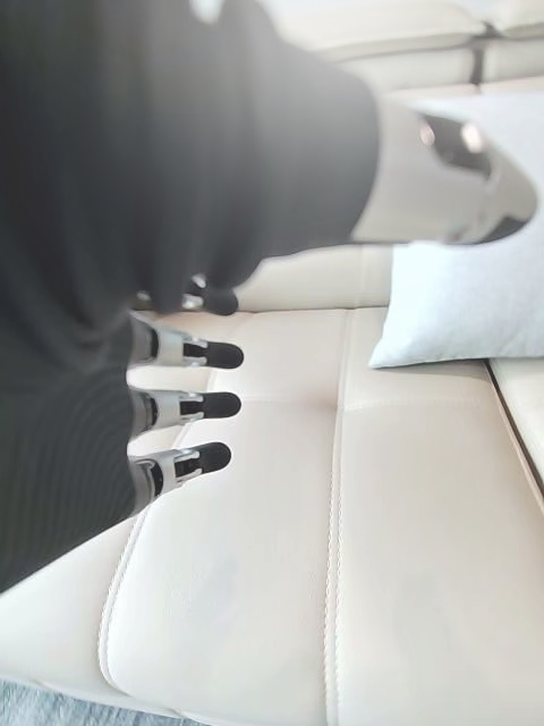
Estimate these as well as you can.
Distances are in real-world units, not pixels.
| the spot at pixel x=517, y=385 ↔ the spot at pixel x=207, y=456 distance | 424 millimeters |
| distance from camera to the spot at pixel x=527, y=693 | 237 millimeters |
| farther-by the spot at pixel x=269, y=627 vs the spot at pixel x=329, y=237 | 197 millimeters |
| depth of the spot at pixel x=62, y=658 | 284 millimeters |
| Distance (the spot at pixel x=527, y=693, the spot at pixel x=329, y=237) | 338 millimeters |
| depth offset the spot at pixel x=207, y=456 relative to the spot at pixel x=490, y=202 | 89 millimeters |
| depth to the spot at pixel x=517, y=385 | 446 millimeters |
